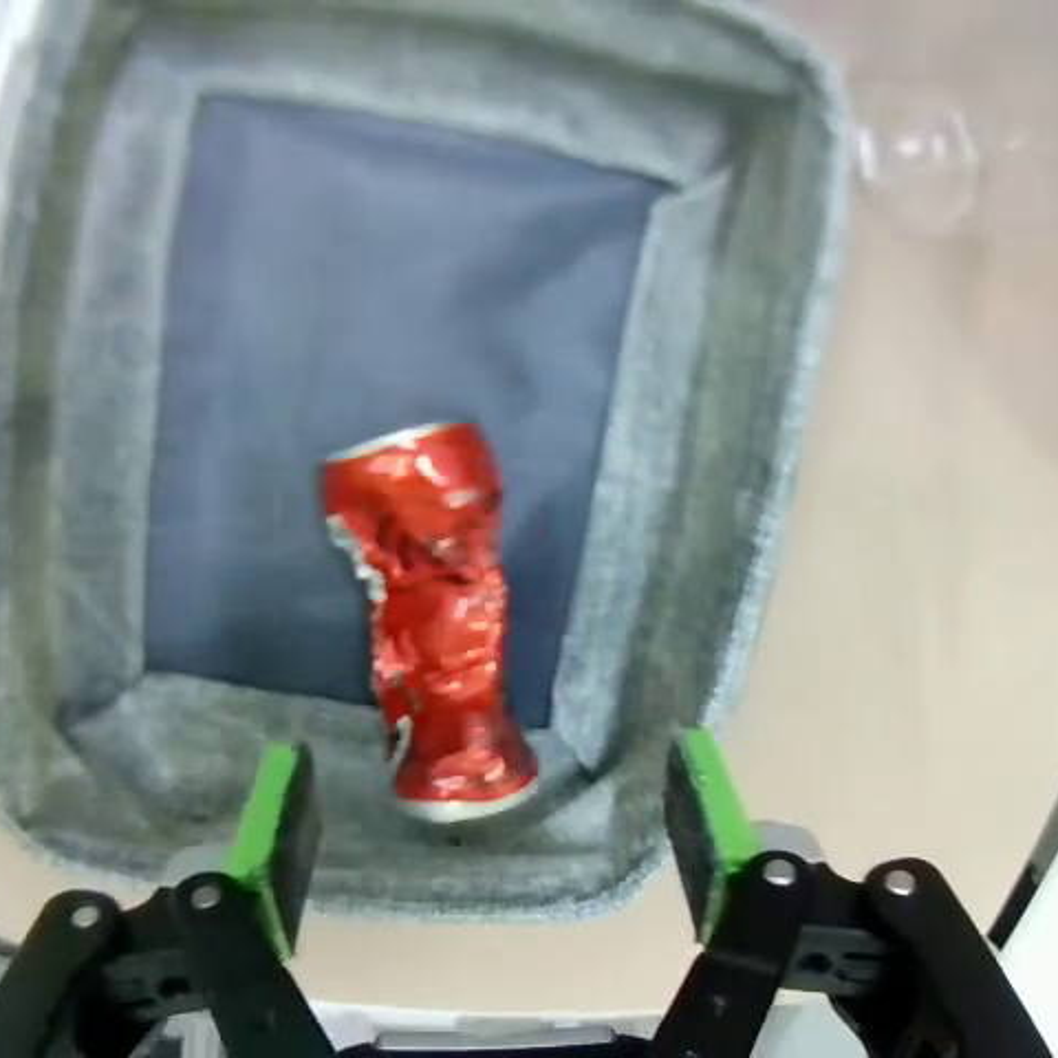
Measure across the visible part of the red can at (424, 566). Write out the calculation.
Physical span ≈ 11.5 cm
Edges: (402, 430), (466, 815)
Span in pixels = √((466 - 402)² + (815 - 430)²) = 390 px
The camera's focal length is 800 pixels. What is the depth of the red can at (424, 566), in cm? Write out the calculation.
Distance = focal length × physical span / span in pixels = 800 × 11.5 / 390 = 23.6 cm
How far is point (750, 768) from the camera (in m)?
0.337
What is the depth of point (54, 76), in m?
0.166
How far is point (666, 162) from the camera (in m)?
0.248
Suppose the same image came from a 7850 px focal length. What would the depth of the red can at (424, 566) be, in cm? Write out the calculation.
Distance = focal length × physical span / span in pixels = 7850 × 11.5 / 390 = 231.5 cm
